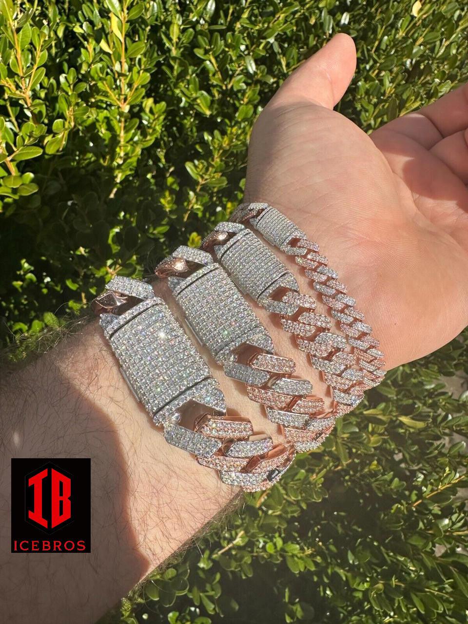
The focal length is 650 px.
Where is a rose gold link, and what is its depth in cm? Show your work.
Pixel: (223, 462)
Edge pixels: (196, 460), (247, 463)
Span in the image = √((247 − 196)² + (463 − 460)²) = 51 px
Actual span ≈ 1.3 cm
Depth = focal length × actual span ÷ span in the image = 650 × 1.3 ÷ 51 = 16.6 cm
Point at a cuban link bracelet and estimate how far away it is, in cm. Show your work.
Pixel: (182, 388)
Edge pixels: (107, 285), (264, 487)
Span in the image = √((264 − 107)² + (487 − 285)²) = 256 px
Actual span ≈ 6.9 cm
Depth = focal length × actual span ÷ span in the image = 650 × 6.9 ÷ 256 = 17.5 cm
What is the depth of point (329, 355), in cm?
19.2
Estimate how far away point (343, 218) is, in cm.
23.2
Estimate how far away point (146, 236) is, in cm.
24.1
